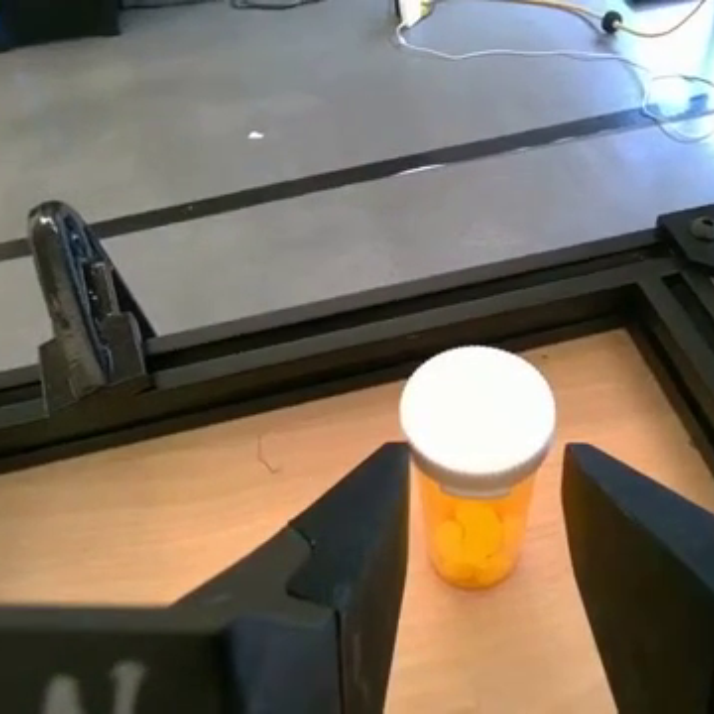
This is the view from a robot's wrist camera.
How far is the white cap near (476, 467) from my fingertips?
11 millimetres
